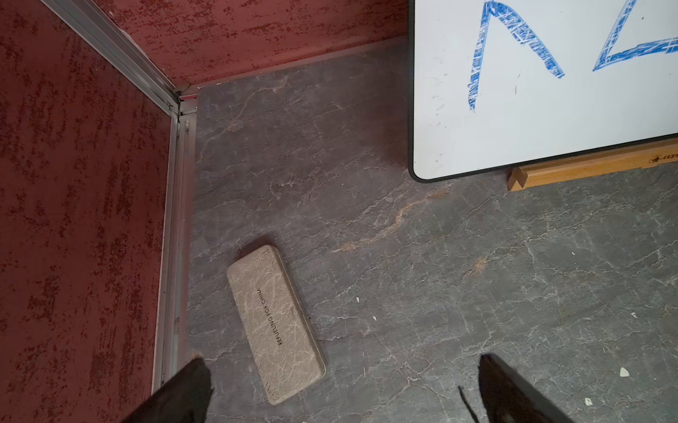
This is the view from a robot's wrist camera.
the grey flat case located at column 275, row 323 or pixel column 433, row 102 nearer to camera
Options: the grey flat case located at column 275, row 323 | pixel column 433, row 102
pixel column 433, row 102
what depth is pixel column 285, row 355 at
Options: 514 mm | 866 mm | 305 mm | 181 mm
305 mm
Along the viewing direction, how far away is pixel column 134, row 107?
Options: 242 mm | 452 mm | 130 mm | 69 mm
452 mm
